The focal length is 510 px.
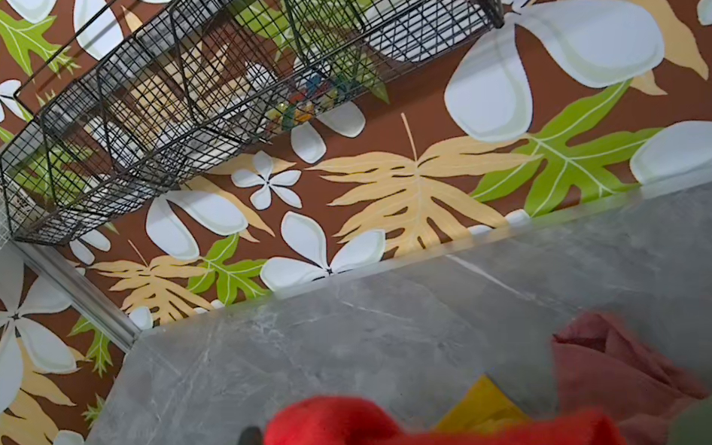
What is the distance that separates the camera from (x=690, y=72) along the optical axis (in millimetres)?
504

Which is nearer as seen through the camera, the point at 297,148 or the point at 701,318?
the point at 701,318

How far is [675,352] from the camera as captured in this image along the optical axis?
17.75 inches

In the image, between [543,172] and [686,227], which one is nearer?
[686,227]

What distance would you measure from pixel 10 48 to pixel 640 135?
726mm

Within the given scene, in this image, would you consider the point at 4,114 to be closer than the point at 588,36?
No

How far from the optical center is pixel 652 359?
434 mm

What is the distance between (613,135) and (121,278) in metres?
0.773

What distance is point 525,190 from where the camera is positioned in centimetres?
61.8

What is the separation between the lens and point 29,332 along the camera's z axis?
81.9 cm

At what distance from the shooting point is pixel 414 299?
0.625 metres

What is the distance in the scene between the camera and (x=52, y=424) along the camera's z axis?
2.694 feet

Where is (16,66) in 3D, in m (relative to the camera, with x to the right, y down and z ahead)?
(-0.449, -0.191, 0.588)

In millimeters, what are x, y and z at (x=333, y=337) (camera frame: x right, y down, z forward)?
(-34, 131, 655)

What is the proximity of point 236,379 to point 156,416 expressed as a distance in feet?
0.507

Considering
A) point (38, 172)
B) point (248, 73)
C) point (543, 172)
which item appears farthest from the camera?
point (38, 172)

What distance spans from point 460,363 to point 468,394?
39 millimetres

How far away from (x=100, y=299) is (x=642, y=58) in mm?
898

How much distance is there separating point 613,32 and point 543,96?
0.256 feet

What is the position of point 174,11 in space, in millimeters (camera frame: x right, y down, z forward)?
(-185, -202, 478)

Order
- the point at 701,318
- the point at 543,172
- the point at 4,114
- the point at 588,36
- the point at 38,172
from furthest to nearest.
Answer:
the point at 38,172 → the point at 4,114 → the point at 543,172 → the point at 588,36 → the point at 701,318

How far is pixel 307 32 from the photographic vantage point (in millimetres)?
510

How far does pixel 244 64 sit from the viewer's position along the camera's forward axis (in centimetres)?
54.8
